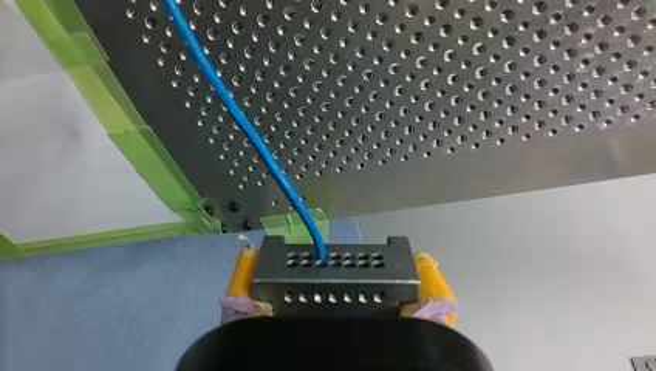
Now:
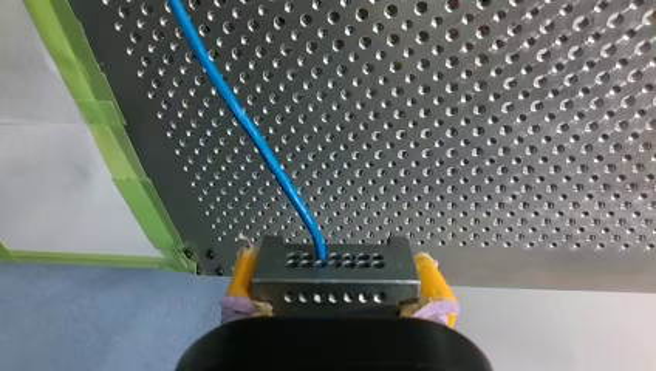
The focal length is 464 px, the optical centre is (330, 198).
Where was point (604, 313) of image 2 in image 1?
out of view
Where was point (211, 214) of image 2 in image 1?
[226, 157]
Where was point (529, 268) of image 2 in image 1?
[607, 153]
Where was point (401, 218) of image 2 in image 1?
[449, 119]
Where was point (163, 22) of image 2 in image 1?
out of view
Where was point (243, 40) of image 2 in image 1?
out of view
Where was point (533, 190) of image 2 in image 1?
[610, 49]
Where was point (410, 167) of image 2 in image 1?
[456, 47]
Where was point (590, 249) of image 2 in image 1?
out of view
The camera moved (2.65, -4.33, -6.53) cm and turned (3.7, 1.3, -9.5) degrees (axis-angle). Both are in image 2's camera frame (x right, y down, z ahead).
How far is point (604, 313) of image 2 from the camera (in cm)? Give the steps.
Same point in image 1: out of view, so can't triangulate
Depth ≈ 73.7 cm
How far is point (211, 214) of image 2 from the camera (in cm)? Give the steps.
Same point in image 1: (226, 157)
Lens distortion: small
Without the rotation = (226, 157) rotated by (-3.7, -1.3, 9.5) degrees = (221, 169)
Parallax in y = 169 − 214 = -45 px
Pixels from centre = 169 − 198 = -29 px
Depth = (focal length × move down − pixels from centre × move ahead) ÷ parallax = (464 × (-4.33) − (-29) × (-6.53)) ÷ (-45) = (-2009.12 − 189.37) ÷ (-45) = -2198.49 ÷ (-45) = 48.9 cm
